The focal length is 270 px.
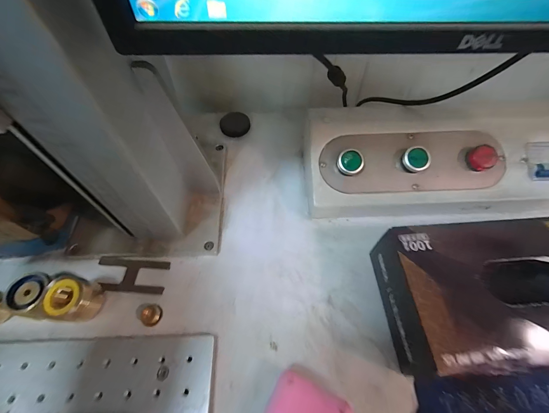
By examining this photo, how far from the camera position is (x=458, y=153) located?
316 millimetres

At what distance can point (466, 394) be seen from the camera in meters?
0.240

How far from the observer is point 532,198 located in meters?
0.312

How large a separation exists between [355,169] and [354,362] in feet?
0.644

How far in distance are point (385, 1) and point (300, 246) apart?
229 millimetres

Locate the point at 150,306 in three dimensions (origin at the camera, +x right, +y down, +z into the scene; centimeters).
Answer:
(-12.7, 10.2, 27.9)

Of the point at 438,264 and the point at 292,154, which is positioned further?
the point at 292,154

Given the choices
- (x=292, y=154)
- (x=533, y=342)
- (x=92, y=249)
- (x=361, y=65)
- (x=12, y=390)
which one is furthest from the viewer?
(x=361, y=65)

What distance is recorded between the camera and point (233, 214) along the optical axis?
1.102 feet

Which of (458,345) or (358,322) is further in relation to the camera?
(358,322)

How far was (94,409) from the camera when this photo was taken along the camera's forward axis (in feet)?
0.759

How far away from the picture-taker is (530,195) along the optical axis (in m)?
0.312

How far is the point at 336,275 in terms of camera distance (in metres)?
0.295

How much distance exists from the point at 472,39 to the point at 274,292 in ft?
0.841

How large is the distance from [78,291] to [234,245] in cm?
15.5

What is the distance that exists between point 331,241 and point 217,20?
0.789 ft

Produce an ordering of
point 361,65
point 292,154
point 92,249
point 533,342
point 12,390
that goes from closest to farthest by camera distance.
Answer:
point 533,342 → point 12,390 → point 92,249 → point 292,154 → point 361,65

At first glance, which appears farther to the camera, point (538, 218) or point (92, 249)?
point (92, 249)

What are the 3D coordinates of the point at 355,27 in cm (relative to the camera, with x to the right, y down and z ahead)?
(5.1, -11.3, 17.2)

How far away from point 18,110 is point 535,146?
483mm

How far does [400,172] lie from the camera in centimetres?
32.0

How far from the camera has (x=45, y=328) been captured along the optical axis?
0.270m

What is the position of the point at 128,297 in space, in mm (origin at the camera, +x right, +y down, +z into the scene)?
(-156, 97, 290)
